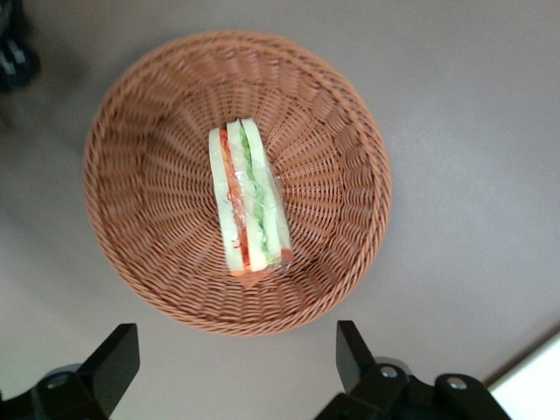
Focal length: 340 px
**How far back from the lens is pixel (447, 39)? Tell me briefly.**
The depth of pixel (447, 39) is 32.3 centimetres.

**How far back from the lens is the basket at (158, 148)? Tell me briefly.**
The depth of the basket at (158, 148) is 35.3 centimetres.

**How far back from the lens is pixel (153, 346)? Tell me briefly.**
The depth of pixel (153, 346) is 44.0 centimetres.

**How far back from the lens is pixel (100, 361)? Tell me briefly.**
The depth of pixel (100, 361) is 11.2 centimetres.

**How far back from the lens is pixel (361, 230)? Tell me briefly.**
The depth of pixel (361, 230) is 33.1 centimetres.

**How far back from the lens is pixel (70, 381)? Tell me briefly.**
The depth of pixel (70, 381) is 10.0 centimetres.

